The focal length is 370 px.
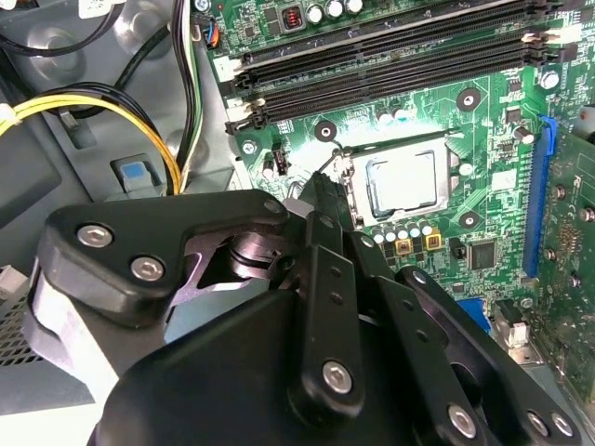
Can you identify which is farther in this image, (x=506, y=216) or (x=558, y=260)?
(x=506, y=216)

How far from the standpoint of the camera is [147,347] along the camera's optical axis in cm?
6.9

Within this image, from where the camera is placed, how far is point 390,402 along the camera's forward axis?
7.1cm

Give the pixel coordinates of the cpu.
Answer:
(403, 179)

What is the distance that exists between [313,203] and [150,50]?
126 mm

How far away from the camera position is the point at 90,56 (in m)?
0.196

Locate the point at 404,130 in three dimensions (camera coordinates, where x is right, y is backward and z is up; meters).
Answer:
(0.059, -0.200, 0.049)

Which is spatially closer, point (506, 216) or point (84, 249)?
point (84, 249)

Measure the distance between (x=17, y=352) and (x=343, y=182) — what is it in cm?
16.7

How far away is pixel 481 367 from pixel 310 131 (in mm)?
145

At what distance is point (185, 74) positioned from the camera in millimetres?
185

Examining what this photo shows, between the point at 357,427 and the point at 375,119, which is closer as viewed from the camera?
the point at 357,427

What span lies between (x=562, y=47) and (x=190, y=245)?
18.0 centimetres

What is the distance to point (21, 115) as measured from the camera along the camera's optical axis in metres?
0.134

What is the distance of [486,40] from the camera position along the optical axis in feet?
0.564

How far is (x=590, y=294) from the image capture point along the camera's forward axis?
18.0 cm

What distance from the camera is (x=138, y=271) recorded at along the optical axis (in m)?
0.070

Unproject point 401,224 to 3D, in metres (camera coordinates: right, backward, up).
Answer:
(0.065, -0.229, -0.002)
